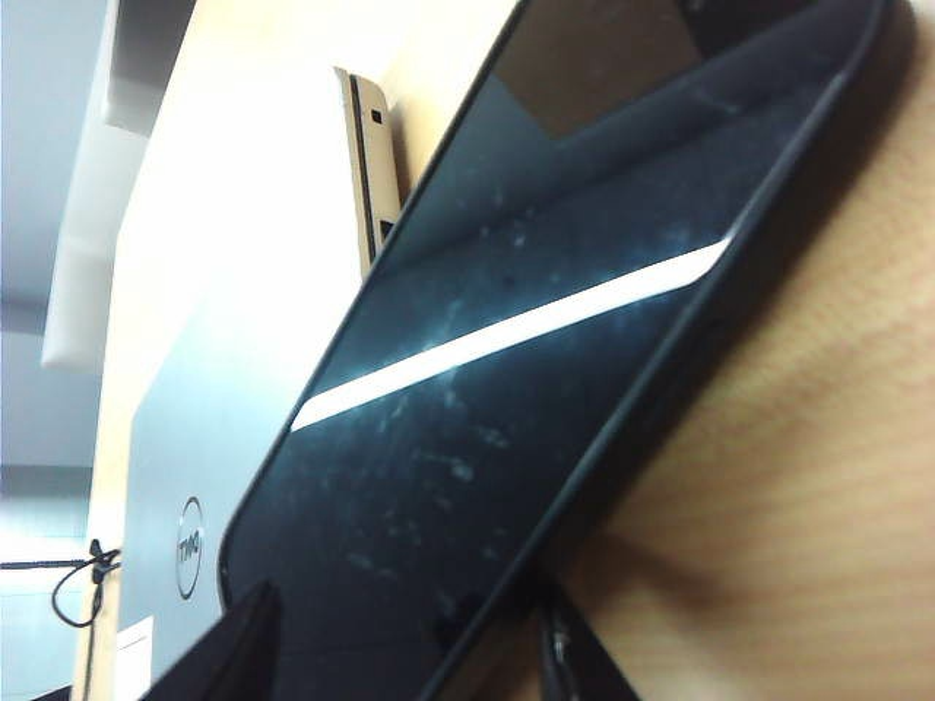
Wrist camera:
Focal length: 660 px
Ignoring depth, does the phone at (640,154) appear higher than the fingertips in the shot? yes
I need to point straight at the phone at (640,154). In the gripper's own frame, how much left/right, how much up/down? 3 centimetres right / 5 centimetres up
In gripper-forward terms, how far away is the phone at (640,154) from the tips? 4 centimetres
